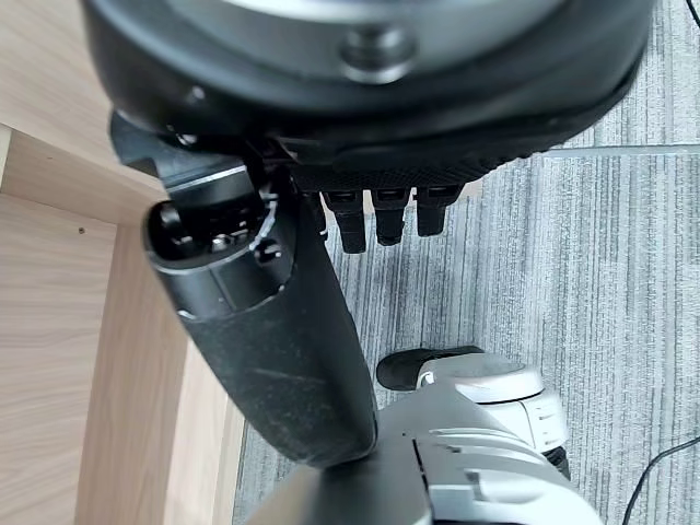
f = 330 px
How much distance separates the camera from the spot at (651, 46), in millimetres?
582 millimetres
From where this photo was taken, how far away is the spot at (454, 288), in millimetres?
611 millimetres
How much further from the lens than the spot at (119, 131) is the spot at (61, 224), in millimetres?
497 millimetres
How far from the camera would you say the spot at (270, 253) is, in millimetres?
64 millimetres
